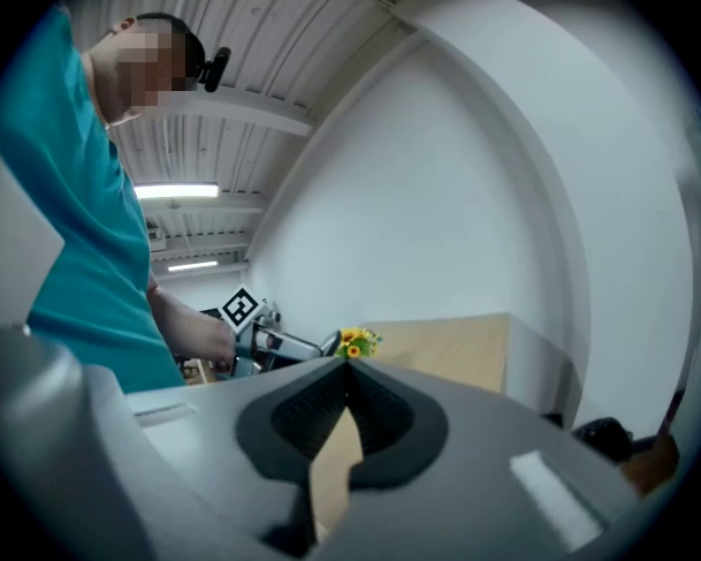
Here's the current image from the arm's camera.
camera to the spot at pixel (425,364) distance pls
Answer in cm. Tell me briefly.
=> That's 53 centimeters.
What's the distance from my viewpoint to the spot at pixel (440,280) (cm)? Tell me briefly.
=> That's 95 centimeters.
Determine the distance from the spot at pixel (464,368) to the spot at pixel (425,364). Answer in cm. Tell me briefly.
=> 13 centimeters
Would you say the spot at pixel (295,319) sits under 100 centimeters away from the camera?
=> No
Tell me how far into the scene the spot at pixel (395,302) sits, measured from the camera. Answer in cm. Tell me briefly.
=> Roughly 122 centimeters from the viewpoint.
